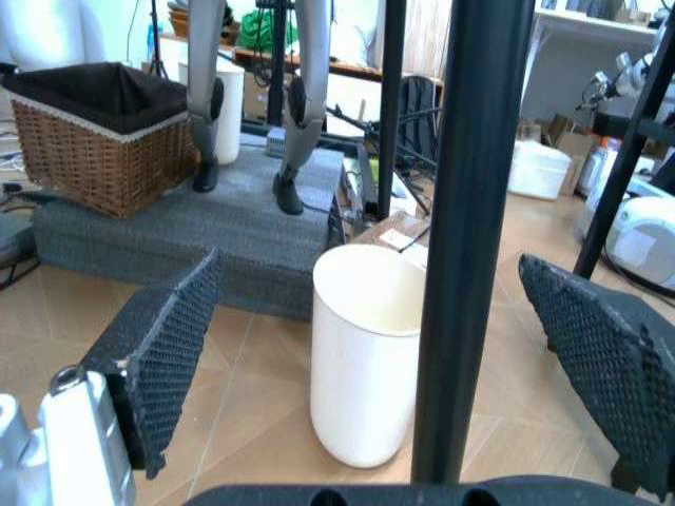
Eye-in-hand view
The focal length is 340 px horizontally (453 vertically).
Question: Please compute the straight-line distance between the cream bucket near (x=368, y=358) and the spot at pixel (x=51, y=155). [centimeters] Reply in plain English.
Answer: The distance from the cream bucket near (x=368, y=358) to the spot at pixel (x=51, y=155) is 93.8 cm.

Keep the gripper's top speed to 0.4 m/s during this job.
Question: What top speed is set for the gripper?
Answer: 0.4 m/s

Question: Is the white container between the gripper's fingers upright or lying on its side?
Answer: Upright

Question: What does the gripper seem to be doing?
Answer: It seems to be reaching toward a white bin with its fingers open, perhaps to grasp it.

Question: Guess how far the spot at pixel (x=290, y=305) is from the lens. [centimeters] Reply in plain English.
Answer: The depth of the spot at pixel (x=290, y=305) is 89.8 cm.

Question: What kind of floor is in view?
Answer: Tan tiled floor

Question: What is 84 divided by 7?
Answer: 84 divided by 7 is 12.

